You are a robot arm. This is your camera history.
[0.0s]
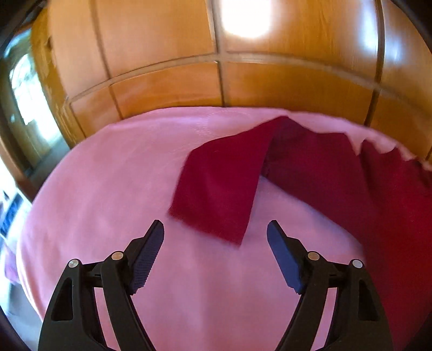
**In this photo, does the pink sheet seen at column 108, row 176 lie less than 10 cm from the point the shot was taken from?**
Nope

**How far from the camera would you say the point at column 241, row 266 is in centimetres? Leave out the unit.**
14.3

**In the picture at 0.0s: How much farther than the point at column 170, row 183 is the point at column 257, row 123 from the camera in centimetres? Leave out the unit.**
8.6

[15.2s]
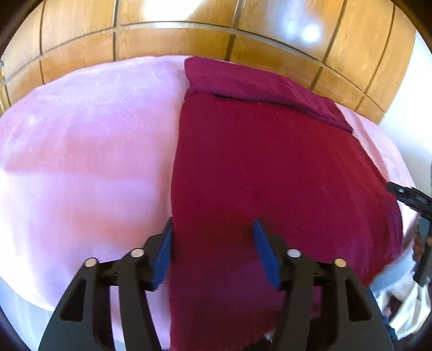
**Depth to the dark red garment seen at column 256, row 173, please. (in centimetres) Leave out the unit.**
15.9

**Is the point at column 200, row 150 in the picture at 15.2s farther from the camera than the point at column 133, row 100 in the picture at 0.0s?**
Nope

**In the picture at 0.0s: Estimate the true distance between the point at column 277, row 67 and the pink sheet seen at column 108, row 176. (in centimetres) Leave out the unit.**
41.1

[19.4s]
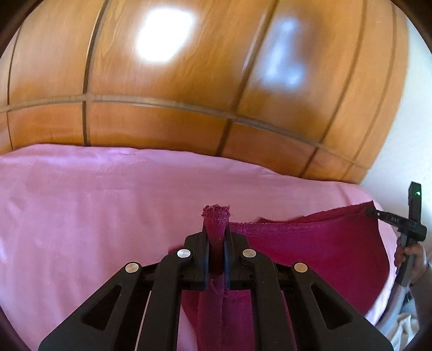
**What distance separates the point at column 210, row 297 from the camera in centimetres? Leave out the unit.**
11.6

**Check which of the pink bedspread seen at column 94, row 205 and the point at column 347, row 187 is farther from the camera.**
point at column 347, row 187

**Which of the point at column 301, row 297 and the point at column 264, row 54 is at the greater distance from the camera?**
point at column 264, row 54

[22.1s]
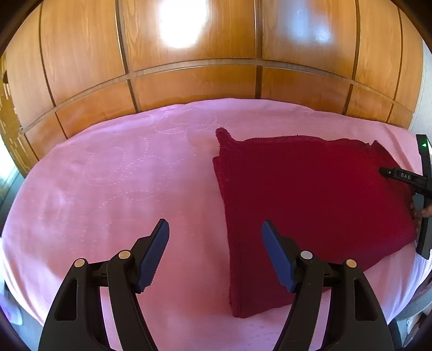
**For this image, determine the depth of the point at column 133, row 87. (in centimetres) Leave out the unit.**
42.8

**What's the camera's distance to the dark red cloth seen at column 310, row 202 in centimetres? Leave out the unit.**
19.3

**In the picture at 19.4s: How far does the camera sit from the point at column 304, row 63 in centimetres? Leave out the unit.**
36.9

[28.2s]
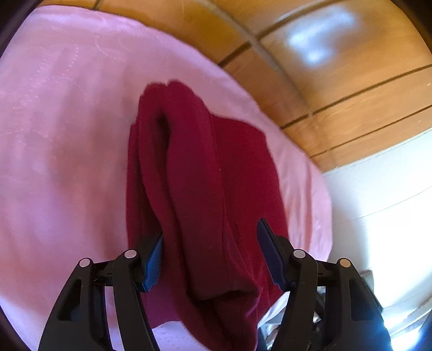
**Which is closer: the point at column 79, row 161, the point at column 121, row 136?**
point at column 79, row 161

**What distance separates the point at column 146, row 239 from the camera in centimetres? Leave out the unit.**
9.0

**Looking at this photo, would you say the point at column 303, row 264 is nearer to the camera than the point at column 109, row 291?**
Yep

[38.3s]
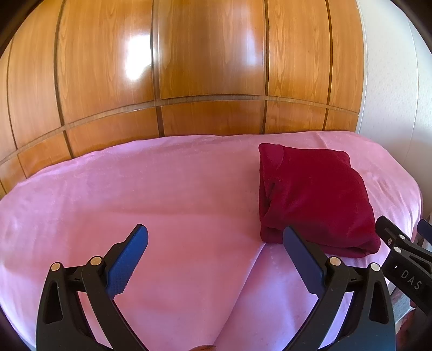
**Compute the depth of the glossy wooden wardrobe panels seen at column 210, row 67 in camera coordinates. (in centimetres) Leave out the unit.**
47.5

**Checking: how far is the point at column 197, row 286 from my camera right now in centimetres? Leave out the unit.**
17.5

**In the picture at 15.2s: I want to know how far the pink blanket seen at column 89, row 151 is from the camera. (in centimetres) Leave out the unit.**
13.9

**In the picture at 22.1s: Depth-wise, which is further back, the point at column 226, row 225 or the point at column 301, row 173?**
point at column 301, row 173

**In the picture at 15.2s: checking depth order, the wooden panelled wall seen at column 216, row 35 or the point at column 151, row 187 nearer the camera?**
point at column 151, row 187

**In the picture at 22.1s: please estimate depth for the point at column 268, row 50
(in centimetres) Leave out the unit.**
37.0

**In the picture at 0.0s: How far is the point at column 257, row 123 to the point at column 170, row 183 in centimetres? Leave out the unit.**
20.1

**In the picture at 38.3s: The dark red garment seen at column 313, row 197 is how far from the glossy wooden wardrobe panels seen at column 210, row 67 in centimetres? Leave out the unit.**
50.9

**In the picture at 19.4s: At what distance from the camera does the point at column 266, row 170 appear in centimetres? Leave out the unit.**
52.7

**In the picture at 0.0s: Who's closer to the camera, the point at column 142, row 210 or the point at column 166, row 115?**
point at column 142, row 210

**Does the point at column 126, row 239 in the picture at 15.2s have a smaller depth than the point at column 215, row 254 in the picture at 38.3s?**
Yep

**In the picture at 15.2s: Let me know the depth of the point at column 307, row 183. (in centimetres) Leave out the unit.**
16.3

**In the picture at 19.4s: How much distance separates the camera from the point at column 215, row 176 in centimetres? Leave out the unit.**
40.5

